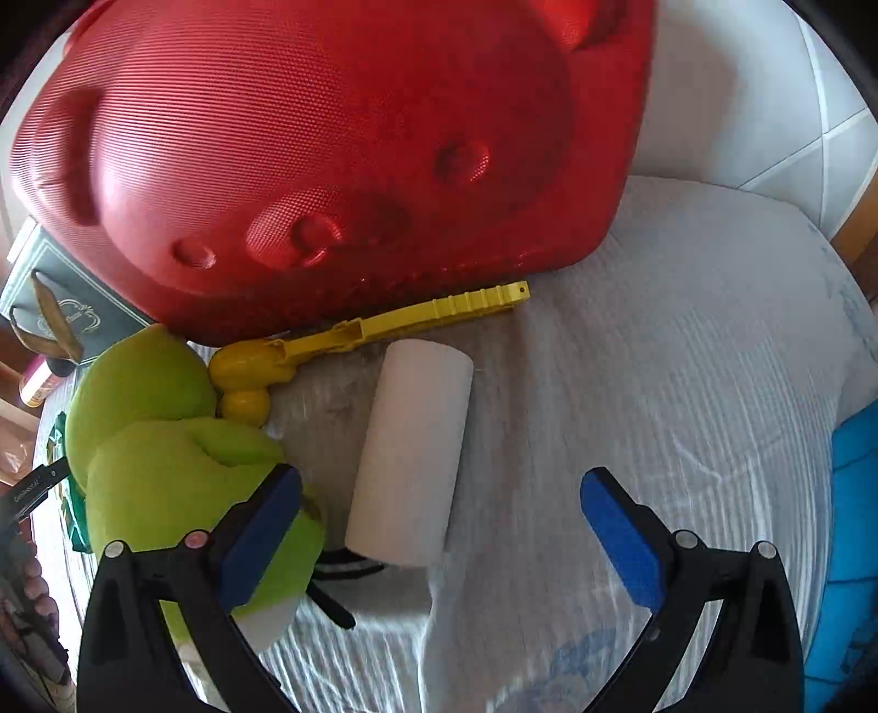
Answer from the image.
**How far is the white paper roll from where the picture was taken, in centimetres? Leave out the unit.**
13.8

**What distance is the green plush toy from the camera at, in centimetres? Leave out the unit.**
10.2

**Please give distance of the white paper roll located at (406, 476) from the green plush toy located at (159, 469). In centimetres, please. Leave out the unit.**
11.1

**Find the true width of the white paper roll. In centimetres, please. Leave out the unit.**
4.3

